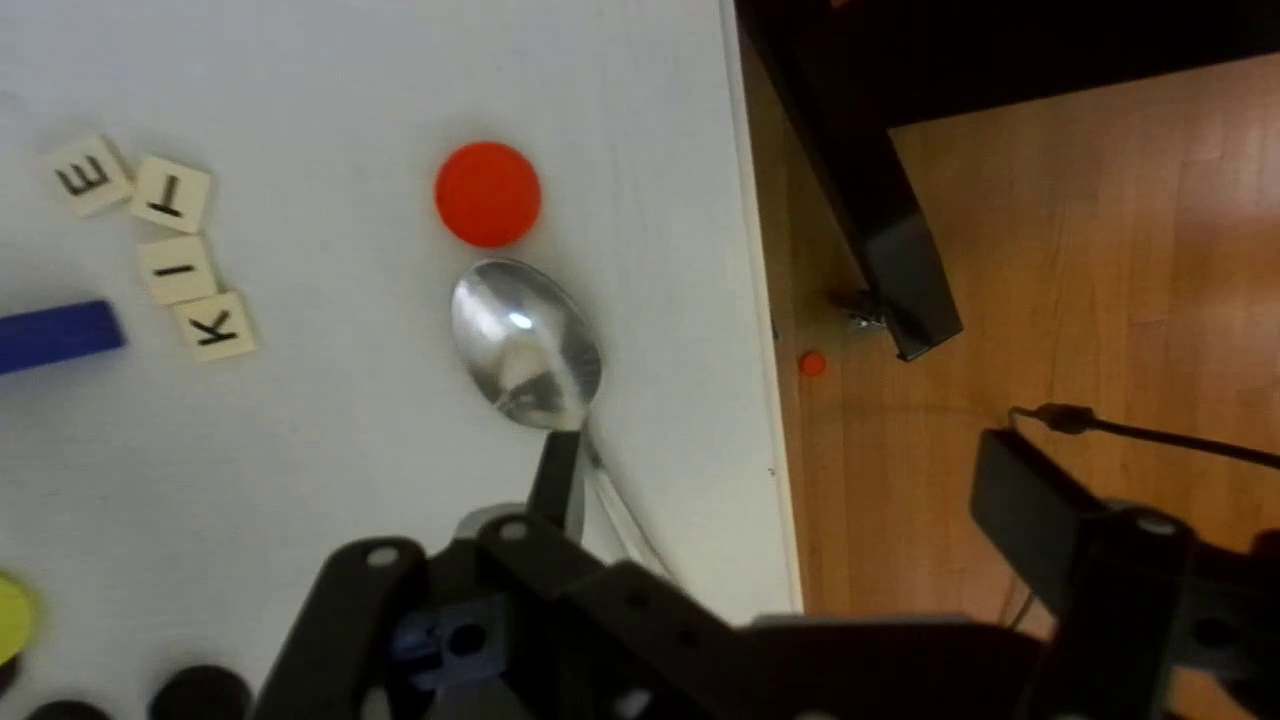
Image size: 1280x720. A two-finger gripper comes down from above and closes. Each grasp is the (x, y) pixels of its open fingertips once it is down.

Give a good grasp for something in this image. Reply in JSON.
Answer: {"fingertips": [[430, 360], [622, 313]]}

